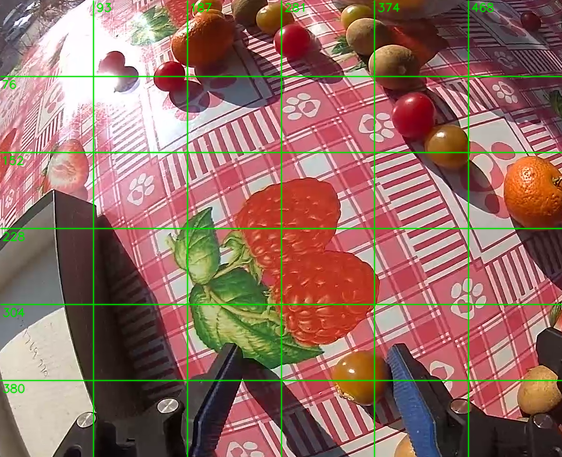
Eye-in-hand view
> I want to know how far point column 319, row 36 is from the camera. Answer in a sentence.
Relative to the camera, point column 319, row 36 sits at a depth of 158 millimetres.
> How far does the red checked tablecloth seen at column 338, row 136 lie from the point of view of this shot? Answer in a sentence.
The picture puts the red checked tablecloth seen at column 338, row 136 at a depth of 137 millimetres.
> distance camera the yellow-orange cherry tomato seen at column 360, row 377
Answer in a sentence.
The z-distance from the camera to the yellow-orange cherry tomato seen at column 360, row 377 is 97 millimetres.
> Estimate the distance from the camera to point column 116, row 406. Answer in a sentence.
From where the picture was taken, point column 116, row 406 is about 101 millimetres away.
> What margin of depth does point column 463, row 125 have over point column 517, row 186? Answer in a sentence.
Along the optical axis, point column 463, row 125 is offset behind point column 517, row 186 by 31 millimetres.
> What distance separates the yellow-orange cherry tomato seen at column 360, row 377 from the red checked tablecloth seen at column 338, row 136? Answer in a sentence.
The estimated distance from the red checked tablecloth seen at column 338, row 136 to the yellow-orange cherry tomato seen at column 360, row 377 is 108 millimetres.
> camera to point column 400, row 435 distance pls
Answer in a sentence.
As far as I can tell, point column 400, row 435 is 100 millimetres from the camera.
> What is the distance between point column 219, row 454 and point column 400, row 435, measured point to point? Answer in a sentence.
The actual distance between point column 219, row 454 and point column 400, row 435 is close to 89 millimetres.
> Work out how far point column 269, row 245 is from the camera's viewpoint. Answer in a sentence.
Point column 269, row 245 has a depth from the camera of 130 millimetres.
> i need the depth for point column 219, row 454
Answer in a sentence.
The camera sees point column 219, row 454 at a depth of 110 millimetres.
